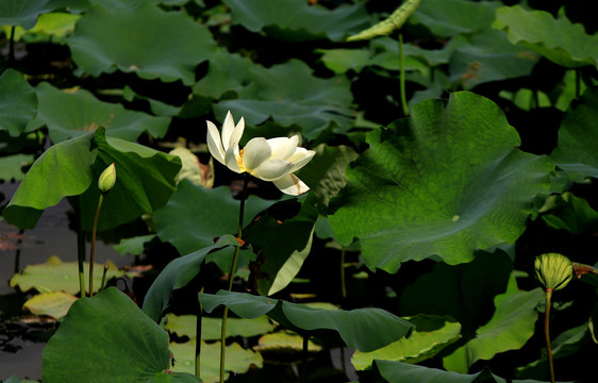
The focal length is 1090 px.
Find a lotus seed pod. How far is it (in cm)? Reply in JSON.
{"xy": [553, 270], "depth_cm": 189.1}
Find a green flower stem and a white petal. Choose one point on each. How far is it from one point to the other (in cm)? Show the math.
Green flower stem: pixel (94, 245), depth ≈ 224.6 cm
White petal: pixel (215, 143), depth ≈ 209.0 cm
Difference in the image plane ≈ 33.3 cm
Depth difference = 224.6 - 209.0 = 15.6 cm
Distance = √(difference in the image plane² + depth difference²) = √(33.3² + 15.6²) = 36.8 cm
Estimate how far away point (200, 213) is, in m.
2.558
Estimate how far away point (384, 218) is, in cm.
237.4
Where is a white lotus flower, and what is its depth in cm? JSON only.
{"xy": [260, 155], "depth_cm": 204.4}
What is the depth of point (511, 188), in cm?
226.8
